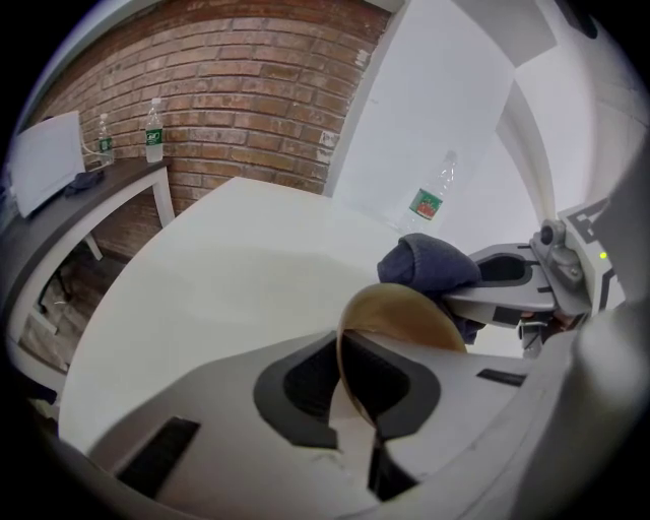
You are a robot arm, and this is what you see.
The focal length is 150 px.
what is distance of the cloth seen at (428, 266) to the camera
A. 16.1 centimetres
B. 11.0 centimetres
B

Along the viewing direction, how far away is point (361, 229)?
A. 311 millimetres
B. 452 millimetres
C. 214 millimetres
A

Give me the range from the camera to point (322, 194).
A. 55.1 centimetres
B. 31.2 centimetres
A

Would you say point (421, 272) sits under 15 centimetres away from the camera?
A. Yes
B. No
A

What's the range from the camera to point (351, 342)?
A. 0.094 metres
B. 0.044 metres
A

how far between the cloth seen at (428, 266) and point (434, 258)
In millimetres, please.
9 millimetres

